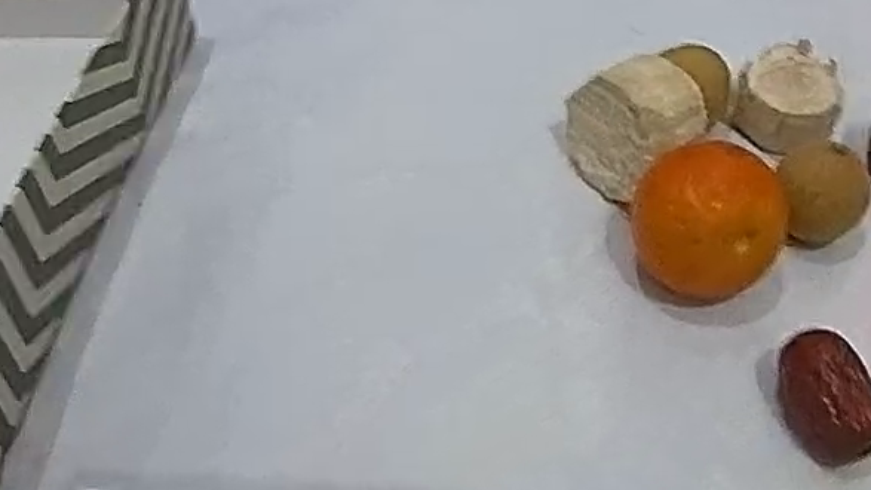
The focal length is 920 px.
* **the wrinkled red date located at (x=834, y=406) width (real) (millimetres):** 19
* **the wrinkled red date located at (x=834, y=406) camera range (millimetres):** 170
